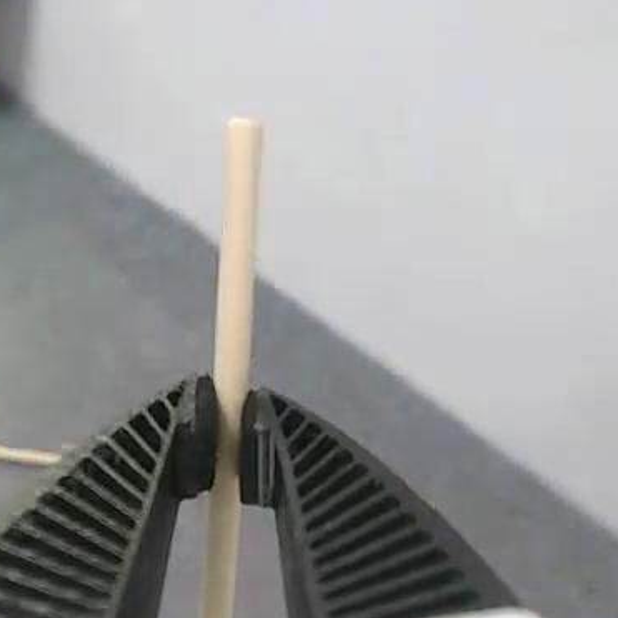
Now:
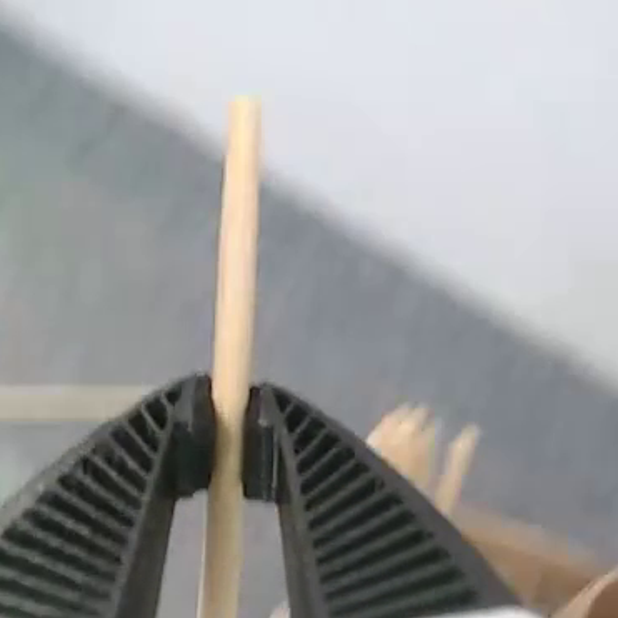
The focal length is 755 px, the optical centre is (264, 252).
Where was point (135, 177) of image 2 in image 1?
[157, 273]
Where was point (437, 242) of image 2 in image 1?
[426, 358]
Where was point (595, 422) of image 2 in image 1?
[566, 539]
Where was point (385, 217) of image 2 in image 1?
[380, 331]
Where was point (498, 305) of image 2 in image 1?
[480, 422]
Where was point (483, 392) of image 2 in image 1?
[463, 500]
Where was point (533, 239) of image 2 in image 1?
[514, 360]
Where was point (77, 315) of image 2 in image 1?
[92, 389]
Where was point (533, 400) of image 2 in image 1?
[509, 513]
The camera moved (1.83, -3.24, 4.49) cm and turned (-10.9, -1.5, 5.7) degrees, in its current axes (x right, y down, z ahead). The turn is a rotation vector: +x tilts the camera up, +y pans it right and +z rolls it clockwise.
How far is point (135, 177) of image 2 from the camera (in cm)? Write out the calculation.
Match in image 1: (157, 273)
Lens distortion: small
Corrected for the turn = (157, 273) rotated by (10.9, 1.5, -5.7) degrees = (171, 138)
Disparity in y = 138 - 177 = -39 px
Pixels from centre = 138 - 252 = -114 px
Depth = (focal length * move down - pixels from centre * move ahead) / disparity = (755 * (-3.24) - (-114) * 4.49) / (-39) = (-2446.2 - (-511.86)) / (-39) = -1934.34 / (-39) = 49.6 cm
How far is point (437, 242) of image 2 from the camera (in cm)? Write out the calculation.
Match in image 1: (426, 358)
Lens distortion: small
Corrected for the turn = (426, 358) rotated by (10.9, 1.5, -5.7) degrees = (448, 197)
Disparity in y = 197 - 242 = -45 px
Pixels from centre = 197 - 252 = -55 px
Depth = (focal length * move down - pixels from centre * move ahead) / disparity = (755 * (-3.24) - (-55) * 4.49) / (-45) = (-2446.2 - (-246.95)) / (-45) = -2199.25 / (-45) = 48.9 cm
